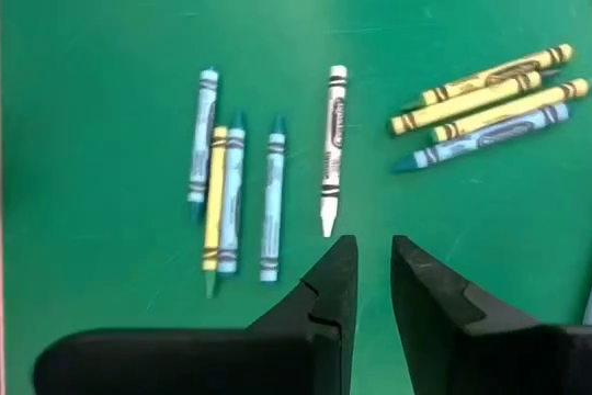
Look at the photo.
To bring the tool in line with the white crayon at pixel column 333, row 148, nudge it left.
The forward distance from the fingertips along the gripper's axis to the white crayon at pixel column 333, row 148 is 8.6 centimeters.
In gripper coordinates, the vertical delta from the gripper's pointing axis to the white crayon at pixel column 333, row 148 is 1.3 centimeters up.
